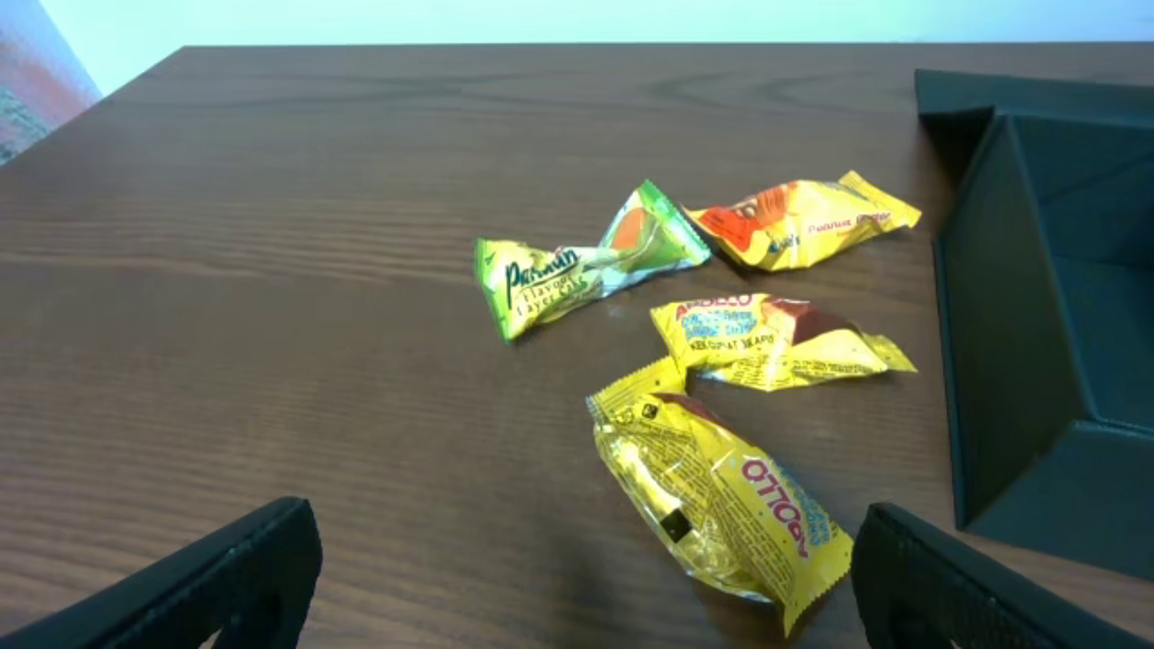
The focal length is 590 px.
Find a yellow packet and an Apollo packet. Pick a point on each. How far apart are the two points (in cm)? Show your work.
Yellow packet: pixel (751, 534), depth ≈ 19.9 cm
Apollo packet: pixel (803, 219), depth ≈ 31.2 cm
Offset in the image plane ≈ 14.2 cm
Depth offset = 31.2 − 19.9 = 11.3 cm
Total distance = √(offset in the image plane² + depth offset²) = √(14.2² + 11.3²) = 18.1 cm
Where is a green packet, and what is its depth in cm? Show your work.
Location: (538, 282)
Edges: (485, 294), (682, 215)
Size in pixels = √((682 − 485)² + (294 − 215)²) = 212 px
Physical size ≈ 11.4 cm
Distance = focal length × physical size / size in pixels = 590 × 11.4 / 212 = 31.7 cm
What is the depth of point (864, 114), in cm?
44.1
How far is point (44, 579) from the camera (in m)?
0.232
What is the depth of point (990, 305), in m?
0.245
